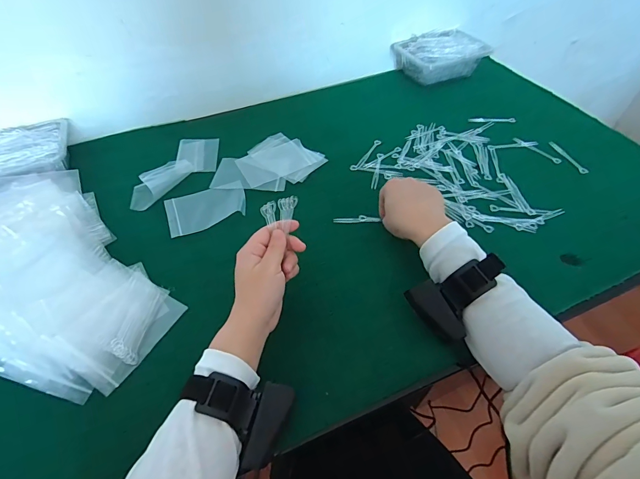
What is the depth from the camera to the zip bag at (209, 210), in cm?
53.0
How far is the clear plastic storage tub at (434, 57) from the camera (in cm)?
75.7
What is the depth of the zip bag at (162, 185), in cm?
55.4
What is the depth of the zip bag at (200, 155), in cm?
61.2
